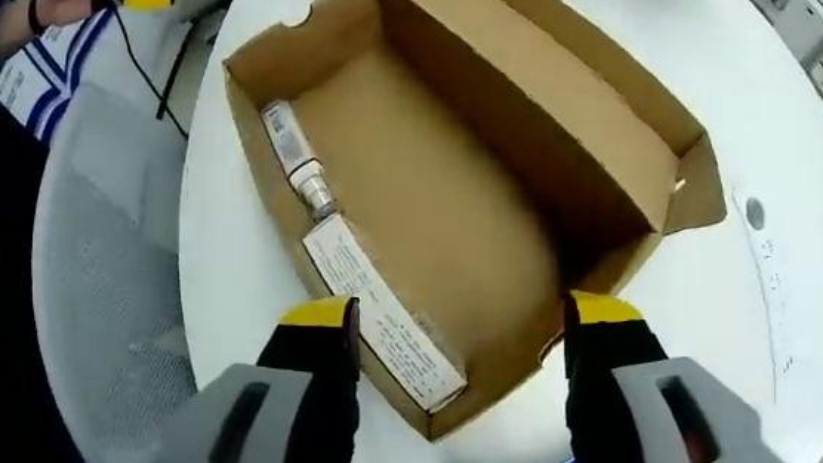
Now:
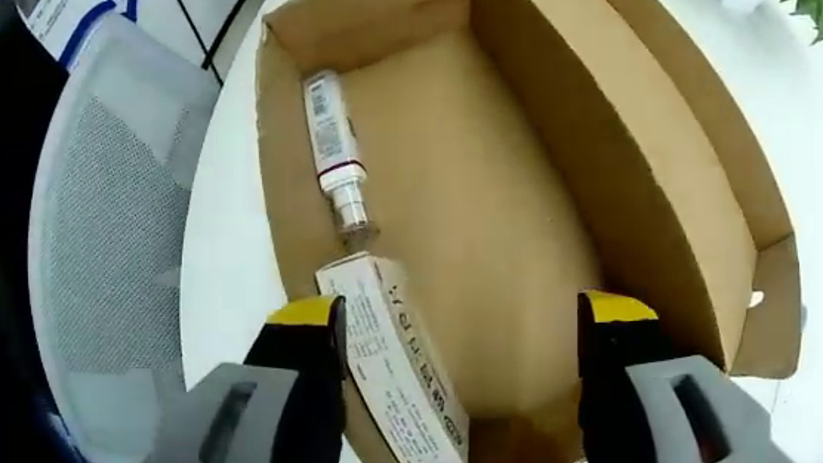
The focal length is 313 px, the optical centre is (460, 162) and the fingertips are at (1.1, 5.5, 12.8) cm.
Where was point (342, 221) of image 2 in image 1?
[313, 207]
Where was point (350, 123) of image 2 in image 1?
[305, 135]
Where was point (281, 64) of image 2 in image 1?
[243, 98]
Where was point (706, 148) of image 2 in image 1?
[610, 93]
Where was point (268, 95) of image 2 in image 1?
[242, 117]
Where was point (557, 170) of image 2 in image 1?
[479, 137]
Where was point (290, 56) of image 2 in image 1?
[247, 93]
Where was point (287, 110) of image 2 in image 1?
[256, 129]
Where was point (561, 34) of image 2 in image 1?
[456, 33]
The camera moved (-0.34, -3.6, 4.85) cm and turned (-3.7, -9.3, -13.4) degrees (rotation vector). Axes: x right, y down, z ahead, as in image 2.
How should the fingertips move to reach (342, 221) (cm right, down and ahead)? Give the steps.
Match in image 1: (313, 207)
Lens distortion: small
Without the rotation = (313, 207) rotated by (3.7, 9.3, 13.4) degrees = (368, 157)
Disparity in y = 157 - 221 = -64 px
Pixels from centre = 157 - 162 = -5 px
Depth = (focal length * move down - pixels from centre * move ahead) / disparity = (313 * (-3.6) - (-5) * 4.85) / (-64) = (-1126.8 - (-24.25)) / (-64) = -1102.55 / (-64) = 17.2 cm
Right of the camera ~ -6.9 cm
Down from the camera ~ 3.5 cm
From the fingertips = (right, down, depth) - fingertips = (-6.9, 3.5, 17.2) - (1.1, 5.5, 12.8) = (-8.0, -2.0, 4.4) cm
Between the fingers? no
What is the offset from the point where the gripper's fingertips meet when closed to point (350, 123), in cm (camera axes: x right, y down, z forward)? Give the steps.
Match in image 1: (305, 135)
Lens distortion: too large to triangulate
Estimated depth ~ 20.0 cm
Right of the camera ~ -7.4 cm
Down from the camera ~ -2.6 cm
From the fingertips = (right, down, depth) - fingertips = (-7.4, -2.6, 20.0) - (1.1, 5.5, 12.8) = (-8.5, -8.1, 7.2) cm
Between the fingers? no
